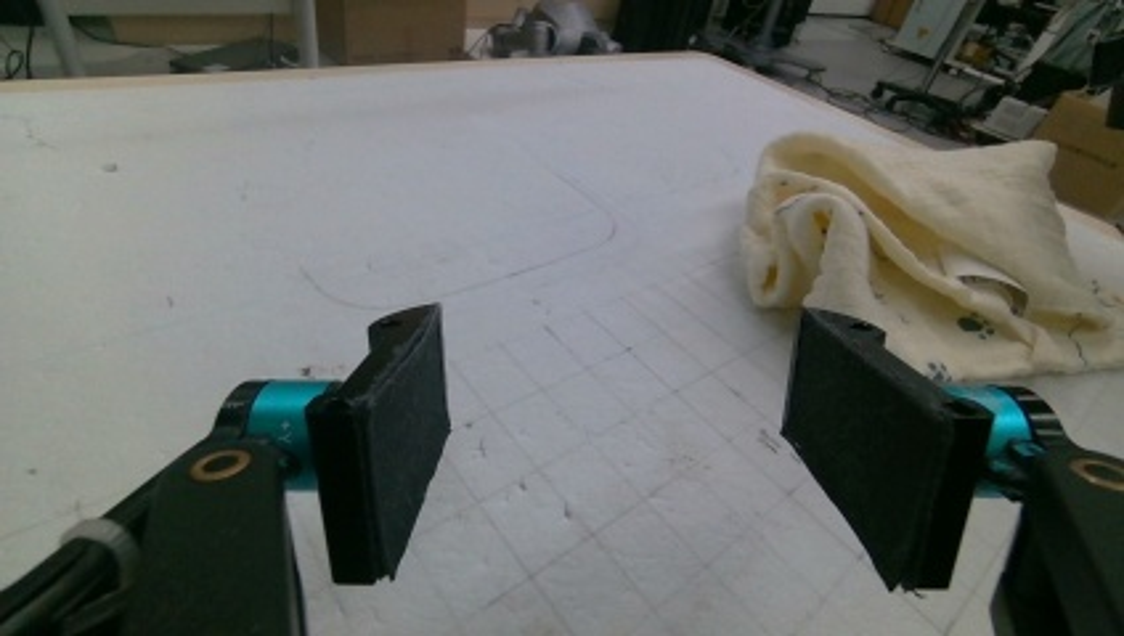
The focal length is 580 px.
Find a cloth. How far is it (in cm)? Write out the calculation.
Pixel: (902, 237)
Edges: (745, 254), (1071, 263)
Apparent size = √((1071 - 745)² + (263 - 254)²) = 326 px
True size ≈ 14.6 cm
Distance from the camera = focal length × true size / apparent size = 580 × 14.6 / 326 = 26.0 cm
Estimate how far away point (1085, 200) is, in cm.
239.3
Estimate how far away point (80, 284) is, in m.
0.19
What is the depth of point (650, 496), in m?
0.16
